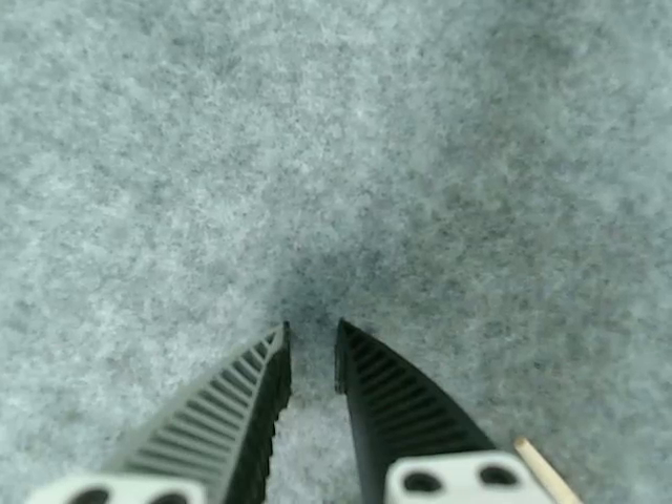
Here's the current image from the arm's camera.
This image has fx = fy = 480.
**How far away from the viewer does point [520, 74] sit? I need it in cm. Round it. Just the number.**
11

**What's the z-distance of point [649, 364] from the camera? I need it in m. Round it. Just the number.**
0.13

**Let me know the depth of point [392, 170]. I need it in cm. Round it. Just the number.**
11

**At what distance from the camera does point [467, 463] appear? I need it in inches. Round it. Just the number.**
3

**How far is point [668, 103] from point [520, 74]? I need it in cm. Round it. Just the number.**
4

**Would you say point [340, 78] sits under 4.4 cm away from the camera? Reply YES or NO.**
NO.

